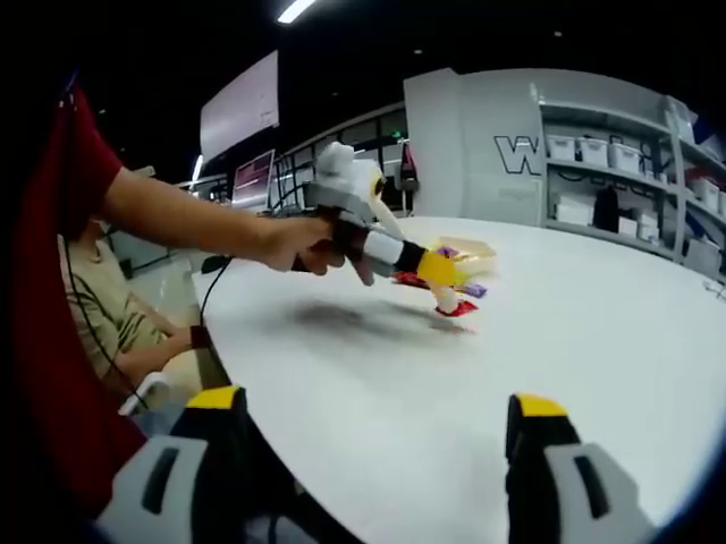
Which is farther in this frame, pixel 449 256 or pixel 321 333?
pixel 449 256

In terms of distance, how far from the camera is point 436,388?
0.521 feet

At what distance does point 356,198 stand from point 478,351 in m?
0.180

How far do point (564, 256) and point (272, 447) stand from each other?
2.184 feet

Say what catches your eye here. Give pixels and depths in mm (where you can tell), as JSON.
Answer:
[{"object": "candy", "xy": [459, 307], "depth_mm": 220}, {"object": "container", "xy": [474, 258]}, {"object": "seated person", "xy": [108, 306]}]

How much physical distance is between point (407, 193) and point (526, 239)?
2.237 m

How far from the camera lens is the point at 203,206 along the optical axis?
0.208 meters

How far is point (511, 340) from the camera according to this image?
199 millimetres

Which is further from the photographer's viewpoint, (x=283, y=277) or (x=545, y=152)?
(x=545, y=152)

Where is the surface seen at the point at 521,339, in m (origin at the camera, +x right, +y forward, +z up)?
(0.146, 0.198, -0.056)

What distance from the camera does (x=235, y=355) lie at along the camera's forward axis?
0.206 metres

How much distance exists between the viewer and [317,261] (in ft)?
0.844

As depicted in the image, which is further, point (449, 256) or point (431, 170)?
point (431, 170)

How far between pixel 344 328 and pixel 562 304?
28.8 centimetres

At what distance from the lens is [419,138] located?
2360 mm

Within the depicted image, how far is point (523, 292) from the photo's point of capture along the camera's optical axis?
0.295 meters

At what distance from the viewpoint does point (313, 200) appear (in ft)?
0.732

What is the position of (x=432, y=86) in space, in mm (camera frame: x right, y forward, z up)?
(684, 1996, 2271)
